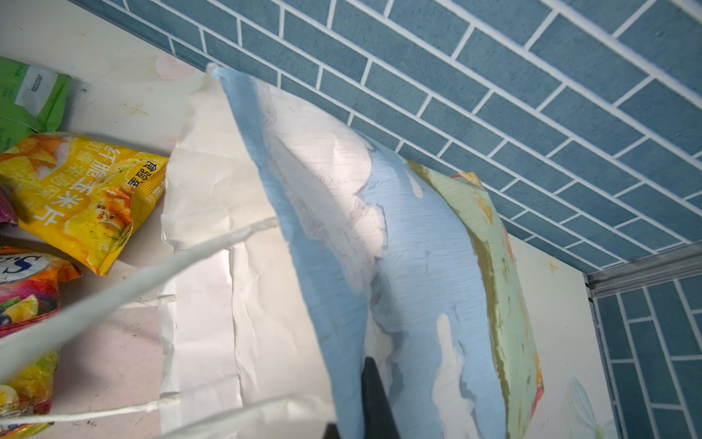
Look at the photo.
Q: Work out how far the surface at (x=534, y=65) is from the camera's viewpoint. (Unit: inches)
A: ~10.7 inches
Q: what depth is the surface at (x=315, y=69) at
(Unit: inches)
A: ~13.6 inches
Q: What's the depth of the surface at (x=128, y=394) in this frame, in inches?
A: ~8.2 inches
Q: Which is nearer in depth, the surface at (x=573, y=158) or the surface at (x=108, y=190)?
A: the surface at (x=108, y=190)
